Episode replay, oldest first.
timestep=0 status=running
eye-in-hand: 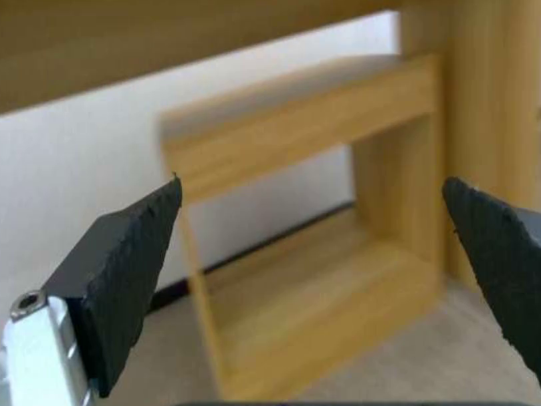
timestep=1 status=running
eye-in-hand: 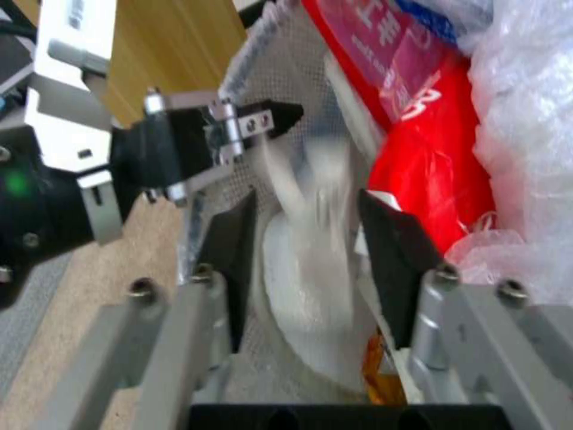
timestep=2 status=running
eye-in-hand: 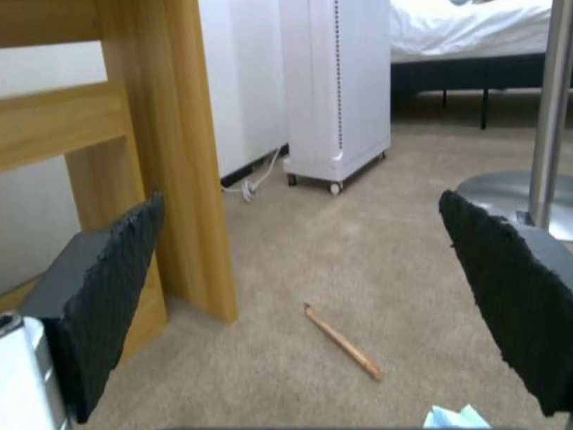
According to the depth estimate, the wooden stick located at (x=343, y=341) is 76.0cm from the camera.
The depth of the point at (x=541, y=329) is 8.4cm.
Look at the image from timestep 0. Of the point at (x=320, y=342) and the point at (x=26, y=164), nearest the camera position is the point at (x=320, y=342).
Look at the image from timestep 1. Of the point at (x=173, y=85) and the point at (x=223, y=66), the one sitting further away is the point at (x=223, y=66).
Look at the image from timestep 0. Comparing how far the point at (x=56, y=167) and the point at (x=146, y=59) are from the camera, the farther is the point at (x=56, y=167).
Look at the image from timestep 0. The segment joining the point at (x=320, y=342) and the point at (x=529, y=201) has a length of 48.9cm.
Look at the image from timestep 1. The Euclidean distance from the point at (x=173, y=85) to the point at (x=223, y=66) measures 16.5cm.
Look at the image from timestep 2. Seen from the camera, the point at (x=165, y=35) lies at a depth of 71.1cm.
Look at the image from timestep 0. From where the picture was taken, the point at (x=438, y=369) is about 68.4cm away.
